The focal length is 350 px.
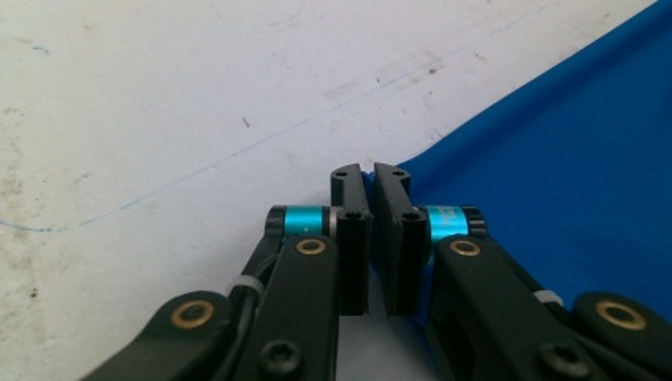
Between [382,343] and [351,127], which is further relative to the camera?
[351,127]

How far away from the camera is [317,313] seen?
2.18 inches

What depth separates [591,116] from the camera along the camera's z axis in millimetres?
166

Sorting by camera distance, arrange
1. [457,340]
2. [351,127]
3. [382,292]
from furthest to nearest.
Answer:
[351,127], [382,292], [457,340]

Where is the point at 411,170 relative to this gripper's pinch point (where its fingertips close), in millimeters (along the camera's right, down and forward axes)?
(17, -9, 13)

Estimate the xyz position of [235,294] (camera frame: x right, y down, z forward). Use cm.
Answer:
(-1.9, 2.0, 6.5)

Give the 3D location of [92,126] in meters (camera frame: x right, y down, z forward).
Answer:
(-0.094, -0.025, 0.131)

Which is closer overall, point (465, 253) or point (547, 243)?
point (465, 253)

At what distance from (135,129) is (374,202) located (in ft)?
0.32

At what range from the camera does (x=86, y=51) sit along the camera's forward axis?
0.15m

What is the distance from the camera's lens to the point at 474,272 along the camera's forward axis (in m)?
0.07

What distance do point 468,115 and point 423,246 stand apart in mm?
99

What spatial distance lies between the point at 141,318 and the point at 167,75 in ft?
0.33

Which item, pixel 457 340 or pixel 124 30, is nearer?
pixel 457 340

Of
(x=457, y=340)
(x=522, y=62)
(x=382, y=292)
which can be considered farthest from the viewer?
(x=522, y=62)

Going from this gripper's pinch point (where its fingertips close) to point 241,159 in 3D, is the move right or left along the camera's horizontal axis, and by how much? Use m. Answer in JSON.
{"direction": "left", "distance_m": 0.046}

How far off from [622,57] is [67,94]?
0.27 metres

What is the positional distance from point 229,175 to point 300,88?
54 millimetres

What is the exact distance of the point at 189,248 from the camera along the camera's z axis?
112mm

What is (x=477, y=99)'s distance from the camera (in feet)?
0.54

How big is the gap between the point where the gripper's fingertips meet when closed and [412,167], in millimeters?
26

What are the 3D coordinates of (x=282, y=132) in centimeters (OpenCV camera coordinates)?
(-2.2, -2.4, 14.1)

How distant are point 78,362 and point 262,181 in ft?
0.24

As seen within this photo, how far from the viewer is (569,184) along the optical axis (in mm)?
137

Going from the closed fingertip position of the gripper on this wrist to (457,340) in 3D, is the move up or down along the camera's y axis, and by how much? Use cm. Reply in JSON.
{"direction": "down", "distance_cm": 2.9}

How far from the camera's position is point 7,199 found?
0.11 metres

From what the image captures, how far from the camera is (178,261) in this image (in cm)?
11.0
